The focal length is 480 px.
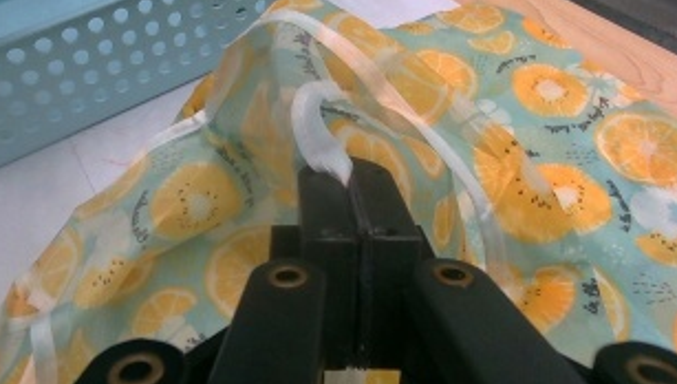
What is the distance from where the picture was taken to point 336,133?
0.432ft

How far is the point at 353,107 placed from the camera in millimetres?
151

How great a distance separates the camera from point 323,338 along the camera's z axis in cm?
6.3

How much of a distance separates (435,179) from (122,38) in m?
0.206

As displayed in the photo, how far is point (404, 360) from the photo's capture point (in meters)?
0.080

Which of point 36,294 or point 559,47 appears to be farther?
point 559,47

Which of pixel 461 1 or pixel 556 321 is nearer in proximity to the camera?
pixel 556 321

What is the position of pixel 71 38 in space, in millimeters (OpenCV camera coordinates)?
(-146, -84, 246)

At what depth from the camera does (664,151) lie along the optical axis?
0.280 meters

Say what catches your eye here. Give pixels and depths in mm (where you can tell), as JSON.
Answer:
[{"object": "clear plastic strip", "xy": [323, 140]}, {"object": "orange-slice print bag", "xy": [600, 148], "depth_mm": 283}]

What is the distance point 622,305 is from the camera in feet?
0.769

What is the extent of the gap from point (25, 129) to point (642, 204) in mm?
348

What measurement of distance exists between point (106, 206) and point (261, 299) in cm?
16.3

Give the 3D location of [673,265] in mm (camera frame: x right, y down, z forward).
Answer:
(159, 35, 244)

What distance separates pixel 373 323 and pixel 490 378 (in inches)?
1.08

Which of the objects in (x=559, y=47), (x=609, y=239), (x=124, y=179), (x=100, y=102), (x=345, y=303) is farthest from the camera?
(x=559, y=47)

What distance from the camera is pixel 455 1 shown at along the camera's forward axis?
1.340 ft

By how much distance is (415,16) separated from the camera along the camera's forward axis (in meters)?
0.373
